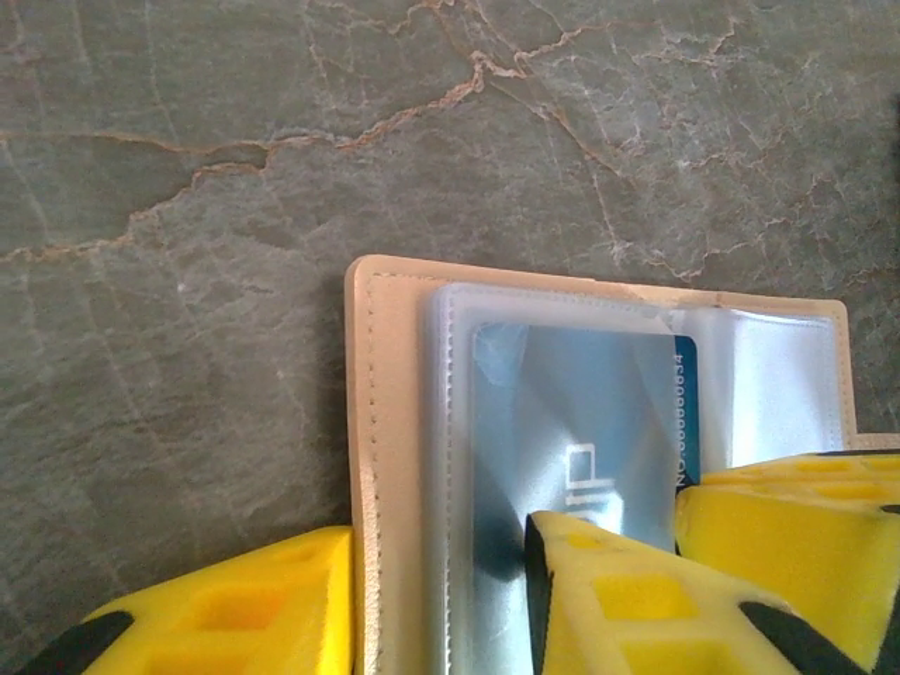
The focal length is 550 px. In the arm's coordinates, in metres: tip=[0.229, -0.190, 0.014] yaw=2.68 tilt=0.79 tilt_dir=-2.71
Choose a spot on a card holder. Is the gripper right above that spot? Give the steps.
Card holder: at (373, 422)
Spot straight below the gripper: (444, 541)
Gap right in the picture: about -0.012 m
Gap up in the picture: about 0.021 m
Picture right, in the arm's axes = (cos(yaw), sin(yaw)) = (cos(2.68), sin(2.68)) = (-0.895, 0.445)
Picture up, in the arm's axes = (-sin(yaw), cos(yaw)) = (-0.445, -0.895)
Move = gap right * picture right + gap up * picture up = -0.012 * (-0.895, 0.445) + 0.021 * (-0.445, -0.895) = (0.001, -0.024) m
Target = tip + move = (0.229, -0.190) + (0.001, -0.024) = (0.230, -0.214) m
Length of the move = sqrt(0.001^2 + (-0.024)^2) = 0.024 m
Lined up (within 0.02 m)? 0.024 >= 0.02, so no
